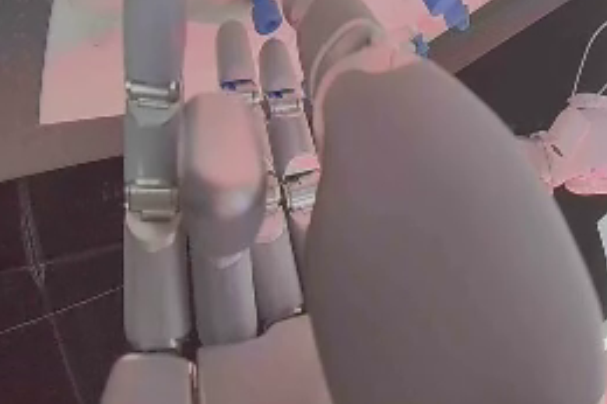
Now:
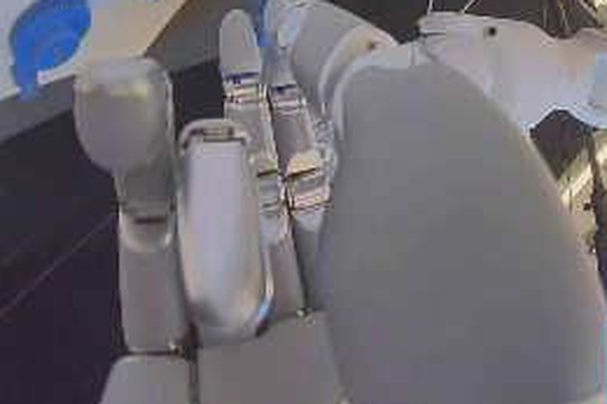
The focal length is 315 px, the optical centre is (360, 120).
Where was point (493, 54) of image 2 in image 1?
out of view
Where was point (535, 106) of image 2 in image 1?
out of view
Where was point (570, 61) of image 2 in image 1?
out of view
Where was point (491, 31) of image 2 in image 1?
out of view
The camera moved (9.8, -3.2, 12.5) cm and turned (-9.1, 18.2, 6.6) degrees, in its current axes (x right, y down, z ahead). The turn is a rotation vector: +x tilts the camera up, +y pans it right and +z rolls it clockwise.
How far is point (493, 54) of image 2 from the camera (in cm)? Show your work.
Match in image 1: out of view, so can't triangulate
Depth by eye ≈ 29.1 cm
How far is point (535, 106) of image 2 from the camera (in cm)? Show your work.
Match in image 1: out of view, so can't triangulate
Depth by eye ≈ 31.7 cm
